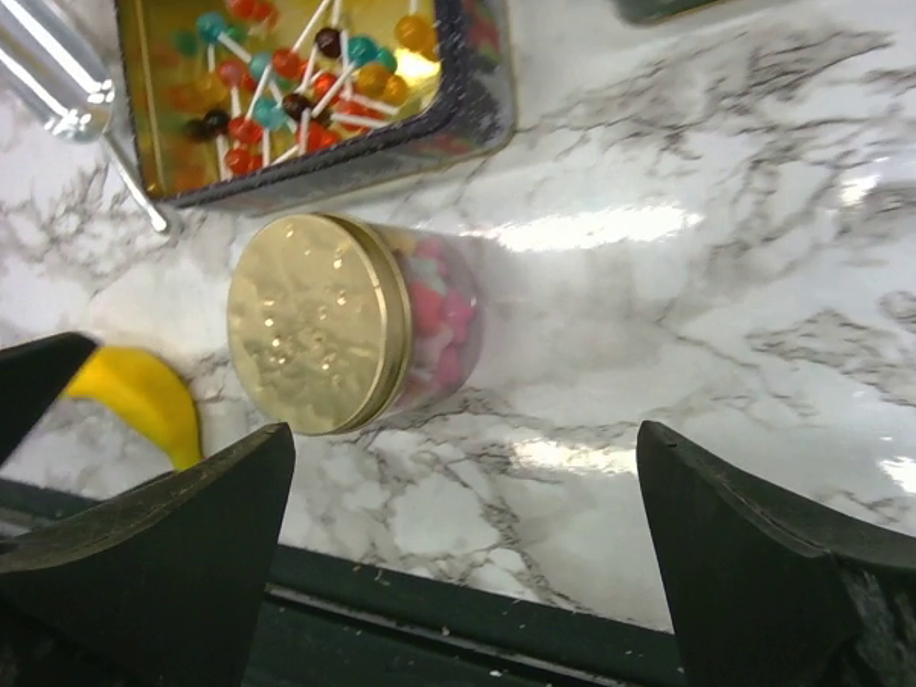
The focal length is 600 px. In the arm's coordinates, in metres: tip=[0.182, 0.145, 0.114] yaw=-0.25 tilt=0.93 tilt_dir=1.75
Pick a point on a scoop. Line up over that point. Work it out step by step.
Scoop: pixel (54, 69)
Going straight down, the gripper lands at: (597, 397)
Error right in the picture ≈ -0.302 m
Error up in the picture ≈ 0.178 m
Picture right, in the arm's axes = (cos(yaw), sin(yaw)) = (cos(-0.25), sin(-0.25)) = (0.969, -0.247)
Picture up, in the arm's axes = (-sin(yaw), cos(yaw)) = (0.247, 0.969)
Move = error right × picture right + error up × picture up = -0.302 × (0.969, -0.247) + 0.178 × (0.247, 0.969) = (-0.249, 0.247) m
Goal = tip + move = (0.182, 0.145) + (-0.249, 0.247) = (-0.067, 0.392) m
Distance to move = √((-0.249)² + 0.247²) = 0.351 m
Lined up already (within 0.02 m)? 0.351 ≥ 0.02, so no
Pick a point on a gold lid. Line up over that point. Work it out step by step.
Gold lid: pixel (319, 311)
Going straight down, the gripper lands at: (597, 397)
Error right in the picture ≈ -0.080 m
Error up in the picture ≈ 0.034 m
Picture right, in the arm's axes = (cos(yaw), sin(yaw)) = (cos(-0.25), sin(-0.25)) = (0.969, -0.247)
Picture up, in the arm's axes = (-sin(yaw), cos(yaw)) = (0.247, 0.969)
Move = error right × picture right + error up × picture up = -0.080 × (0.969, -0.247) + 0.034 × (0.247, 0.969) = (-0.069, 0.053) m
Goal = tip + move = (0.182, 0.145) + (-0.069, 0.053) = (0.113, 0.198) m
Distance to move = √((-0.069)² + 0.053²) = 0.087 m
Lined up already (within 0.02 m)? 0.087 ≥ 0.02, so no
